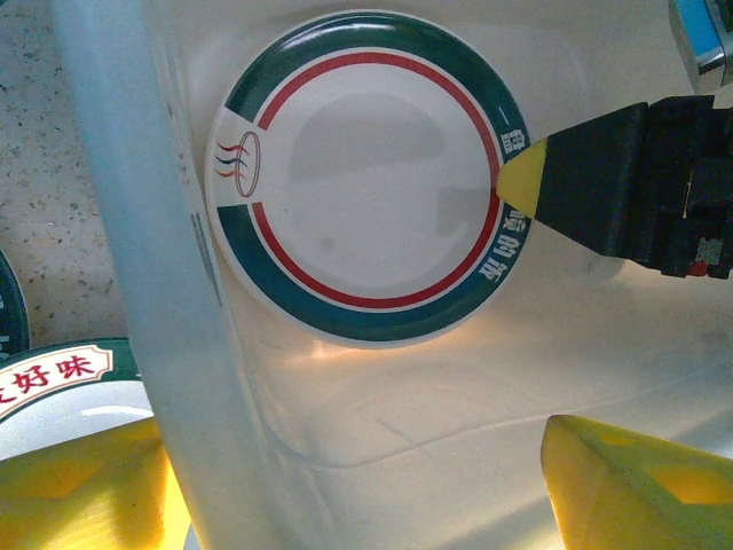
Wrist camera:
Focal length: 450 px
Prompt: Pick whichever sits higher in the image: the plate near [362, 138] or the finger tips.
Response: The plate near [362, 138] is higher in the image.

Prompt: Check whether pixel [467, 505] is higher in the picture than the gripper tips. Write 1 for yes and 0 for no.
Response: 0.

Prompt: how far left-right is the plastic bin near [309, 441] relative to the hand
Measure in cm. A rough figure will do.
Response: Probably 4 centimeters left.

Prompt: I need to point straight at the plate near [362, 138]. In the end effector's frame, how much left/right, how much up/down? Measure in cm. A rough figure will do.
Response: The gripper should go 1 centimeter left and 3 centimeters up.

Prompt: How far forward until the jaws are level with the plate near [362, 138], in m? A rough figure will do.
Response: Around 0.19 meters to go.

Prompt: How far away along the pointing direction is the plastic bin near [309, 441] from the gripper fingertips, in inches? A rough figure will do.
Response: Estimated 5 inches.

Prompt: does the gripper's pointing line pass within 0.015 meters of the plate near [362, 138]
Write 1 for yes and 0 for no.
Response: 0

